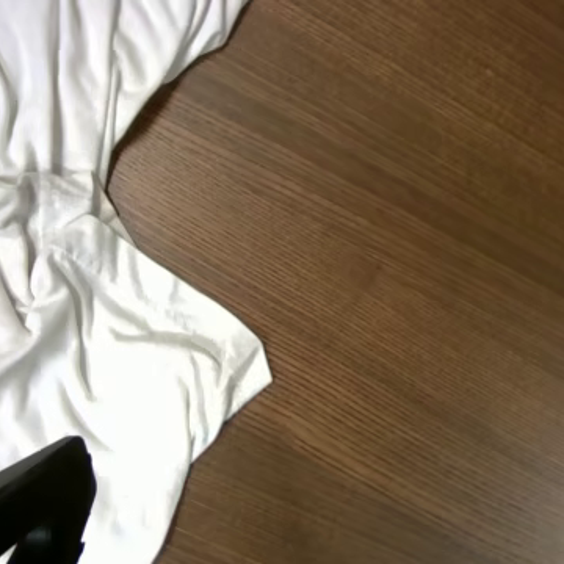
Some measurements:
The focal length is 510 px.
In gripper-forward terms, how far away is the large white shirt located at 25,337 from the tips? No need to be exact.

111 millimeters

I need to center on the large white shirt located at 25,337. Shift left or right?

left

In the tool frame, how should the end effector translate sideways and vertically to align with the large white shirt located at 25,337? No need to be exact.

left by 134 millimeters / down by 43 millimeters

